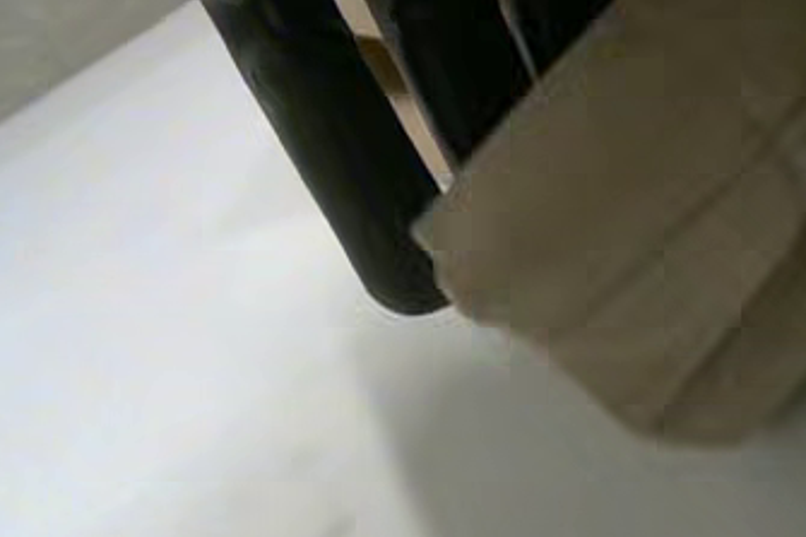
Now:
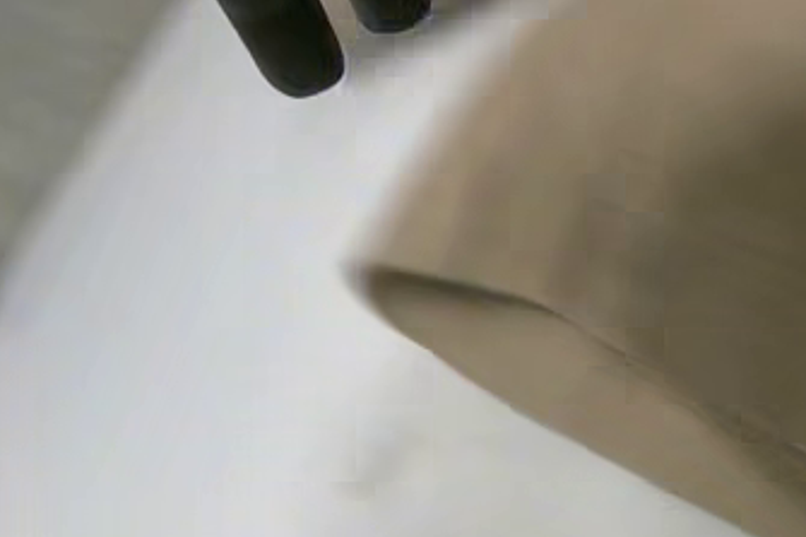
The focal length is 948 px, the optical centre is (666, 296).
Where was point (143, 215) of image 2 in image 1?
out of view
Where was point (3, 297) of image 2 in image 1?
out of view
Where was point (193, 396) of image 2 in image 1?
out of view
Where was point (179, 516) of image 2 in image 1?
out of view
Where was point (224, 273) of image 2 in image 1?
[24, 294]
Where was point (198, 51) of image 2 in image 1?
[138, 66]
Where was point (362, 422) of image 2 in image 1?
out of view
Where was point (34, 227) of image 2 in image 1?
out of view
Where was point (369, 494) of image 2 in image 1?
out of view
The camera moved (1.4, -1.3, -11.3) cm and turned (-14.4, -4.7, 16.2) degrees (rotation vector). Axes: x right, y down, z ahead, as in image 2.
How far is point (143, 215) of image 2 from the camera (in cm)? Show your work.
Same point in image 1: out of view, so can't triangulate
Depth by eye ≈ 55.8 cm
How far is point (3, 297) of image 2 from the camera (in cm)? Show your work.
Same point in image 1: out of view, so can't triangulate
Depth by eye ≈ 70.8 cm
